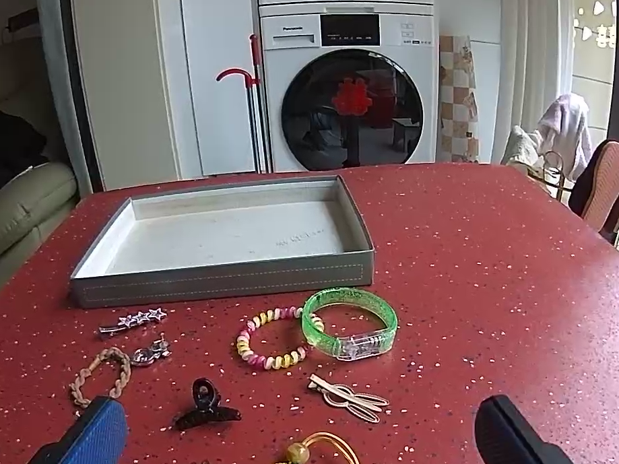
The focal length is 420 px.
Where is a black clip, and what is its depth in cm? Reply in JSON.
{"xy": [207, 410], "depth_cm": 24.9}
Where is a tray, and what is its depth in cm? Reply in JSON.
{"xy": [277, 234], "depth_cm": 46.9}
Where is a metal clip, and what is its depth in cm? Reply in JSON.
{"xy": [154, 316], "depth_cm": 35.1}
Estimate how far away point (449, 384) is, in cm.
27.2
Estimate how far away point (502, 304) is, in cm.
34.2
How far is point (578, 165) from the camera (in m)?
0.846
